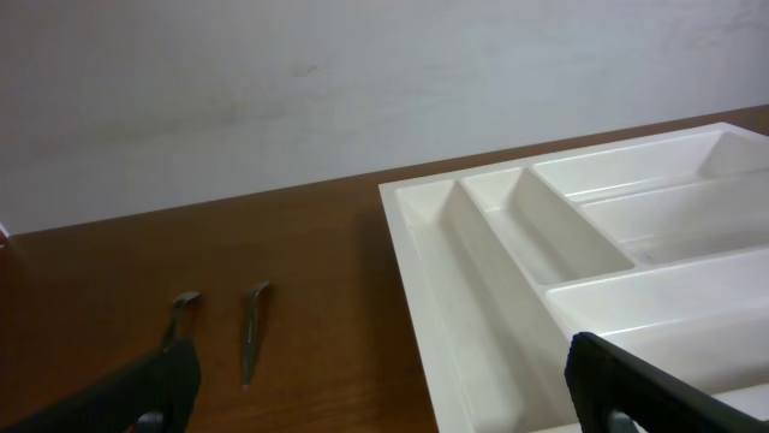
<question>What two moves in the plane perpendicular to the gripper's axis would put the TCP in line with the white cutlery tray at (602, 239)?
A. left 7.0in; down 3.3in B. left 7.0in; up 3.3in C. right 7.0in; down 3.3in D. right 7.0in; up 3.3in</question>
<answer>C</answer>
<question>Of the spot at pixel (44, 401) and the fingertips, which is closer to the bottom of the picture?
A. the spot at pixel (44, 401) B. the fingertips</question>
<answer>A</answer>
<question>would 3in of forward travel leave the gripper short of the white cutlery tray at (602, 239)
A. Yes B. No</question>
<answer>A</answer>
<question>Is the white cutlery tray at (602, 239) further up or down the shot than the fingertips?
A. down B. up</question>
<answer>B</answer>
